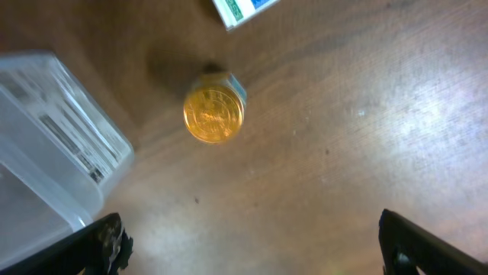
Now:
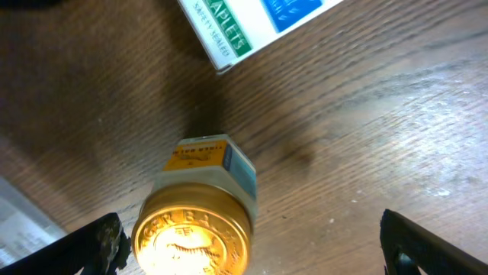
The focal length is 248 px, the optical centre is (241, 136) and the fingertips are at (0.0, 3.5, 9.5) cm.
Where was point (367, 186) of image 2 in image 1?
[314, 108]
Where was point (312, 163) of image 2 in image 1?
[279, 91]
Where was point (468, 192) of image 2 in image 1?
[375, 113]
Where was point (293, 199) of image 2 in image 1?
[269, 116]
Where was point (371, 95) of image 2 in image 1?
[312, 49]
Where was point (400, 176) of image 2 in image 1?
[333, 101]
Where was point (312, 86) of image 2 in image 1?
[278, 43]
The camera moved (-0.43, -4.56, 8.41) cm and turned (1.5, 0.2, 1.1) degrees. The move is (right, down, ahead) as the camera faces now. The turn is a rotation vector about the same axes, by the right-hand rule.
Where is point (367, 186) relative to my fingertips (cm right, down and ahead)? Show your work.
Match in image 1: (314, 108)
Lens distortion: small
Without the rotation = (314, 108) rotated by (-1.5, -0.2, -1.1) degrees = (312, 113)
Parallax in y = 113 - 186 = -73 px
Pixels from centre = 113 - 136 = -23 px
Depth = (focal length × move down - pixels from centre × move ahead) / parallax = (248 × (-4.56) - (-23) × 8.41) / (-73) = (-1130.88 - (-193.43)) / (-73) = -937.45 / (-73) = 12.8 cm
Right of the camera = (x - centre x) × depth / focal length = (367 - 241) × 12.8 / 248 = 6.5 cm
Down from the camera = (y - centre y) × depth / focal length = (186 - 136) × 12.8 / 248 = 2.6 cm
From the fingertips = (right, down, depth) - fingertips = (6.5, 2.6, 12.8) - (0.0, 3.5, 9.5) = (6.5, -0.9, 3.3) cm
Between the fingers? no
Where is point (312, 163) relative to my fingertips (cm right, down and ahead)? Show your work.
Match in image 1: (279, 91)
Lens distortion: small
Without the rotation = (279, 91) rotated by (-1.5, -0.2, -1.1) degrees = (277, 97)
Parallax in y = 97 - 163 = -66 px
Pixels from centre = 97 - 136 = -39 px
Depth = (focal length × move down - pixels from centre × move ahead) / parallax = (248 × (-4.56) - (-39) × 8.41) / (-66) = (-1130.88 - (-327.99)) / (-66) = -802.89 / (-66) = 12.2 cm
Right of the camera = (x - centre x) × depth / focal length = (312 - 241) × 12.2 / 248 = 3.5 cm
Down from the camera = (y - centre y) × depth / focal length = (163 - 136) × 12.2 / 248 = 1.3 cm
From the fingertips = (right, down, depth) - fingertips = (3.5, 1.3, 12.2) - (0.0, 3.5, 9.5) = (3.5, -2.2, 2.7) cm
Between the fingers? no
